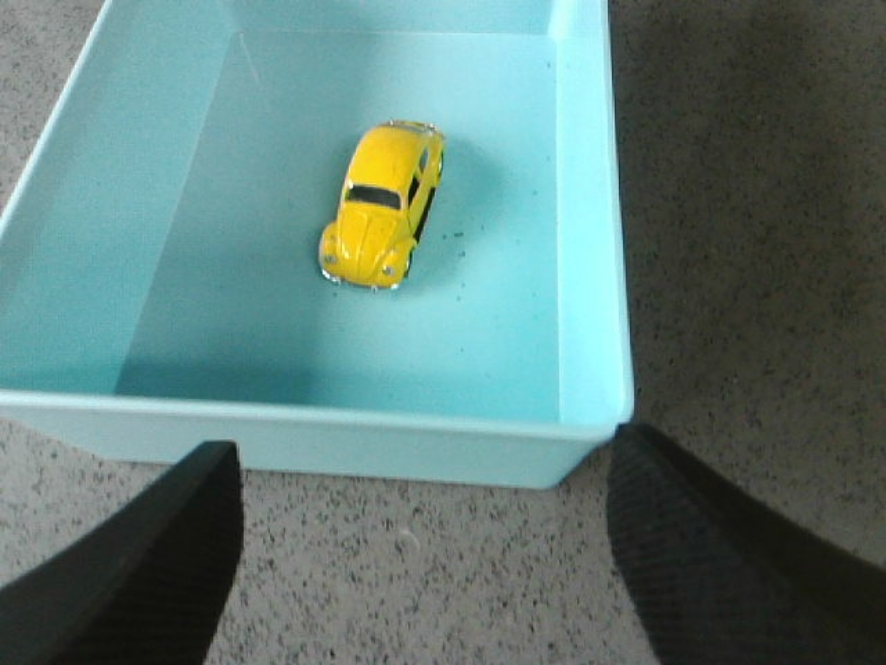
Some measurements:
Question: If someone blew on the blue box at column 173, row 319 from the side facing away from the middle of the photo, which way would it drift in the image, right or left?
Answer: right

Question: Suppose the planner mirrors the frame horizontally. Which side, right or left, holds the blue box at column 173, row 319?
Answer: right

